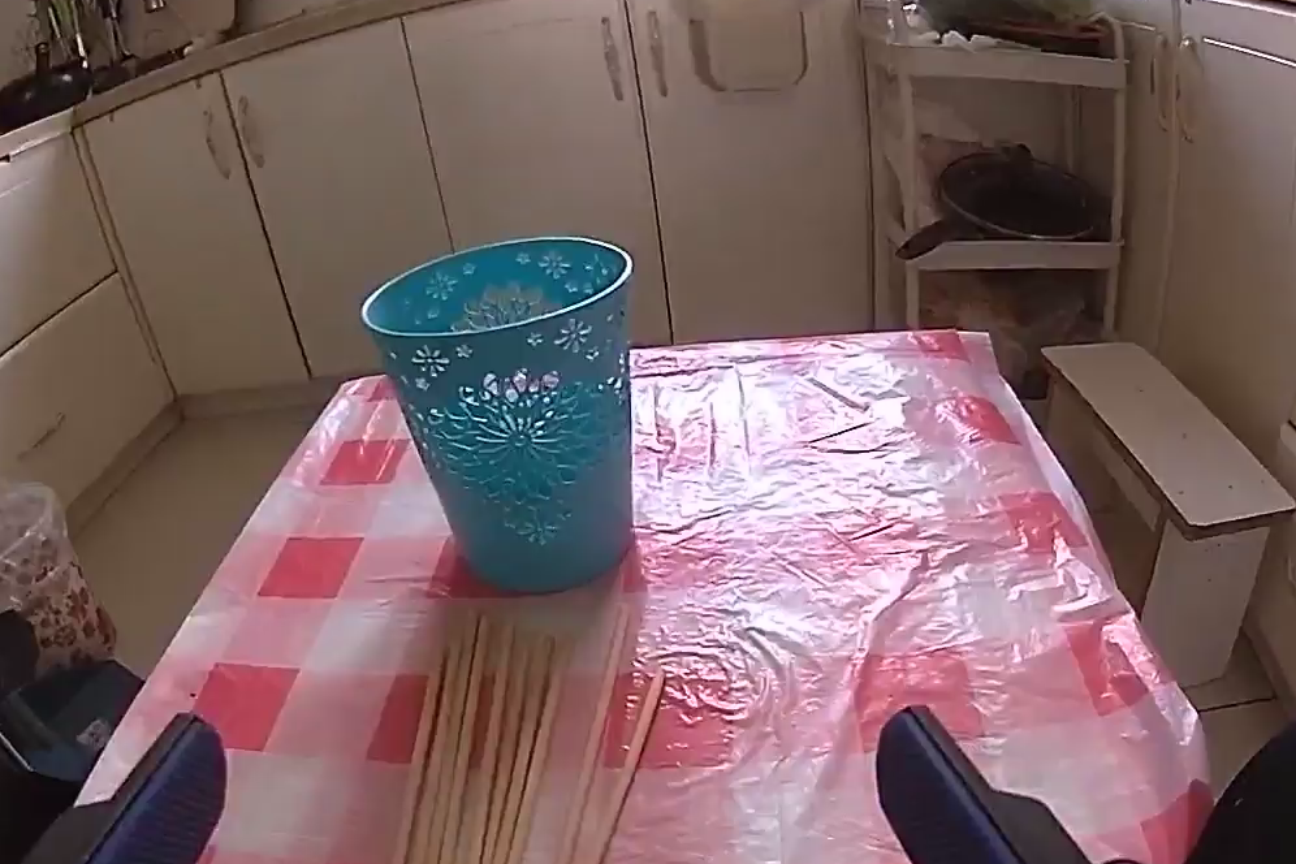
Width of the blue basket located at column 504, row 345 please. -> 10.8 cm.
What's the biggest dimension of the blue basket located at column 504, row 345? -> 19.0 cm.
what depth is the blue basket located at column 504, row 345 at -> 33.3 cm.
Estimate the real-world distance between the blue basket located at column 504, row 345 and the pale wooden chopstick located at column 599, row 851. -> 21.0 cm.
